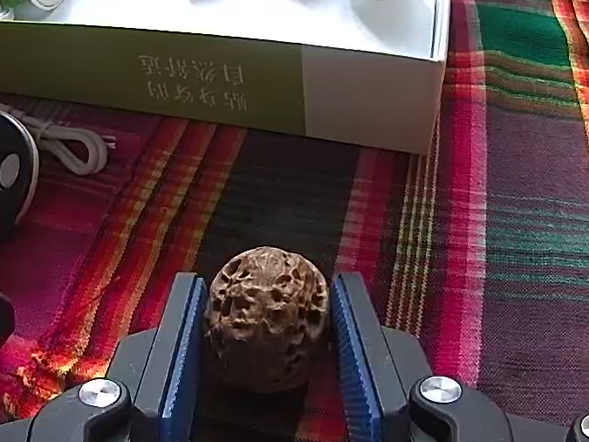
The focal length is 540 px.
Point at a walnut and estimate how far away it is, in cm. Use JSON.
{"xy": [268, 303], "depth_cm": 10.2}
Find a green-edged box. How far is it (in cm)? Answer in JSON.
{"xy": [254, 43], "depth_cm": 14.1}
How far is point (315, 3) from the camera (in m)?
0.21
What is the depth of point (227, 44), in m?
0.14
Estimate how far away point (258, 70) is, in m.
0.15
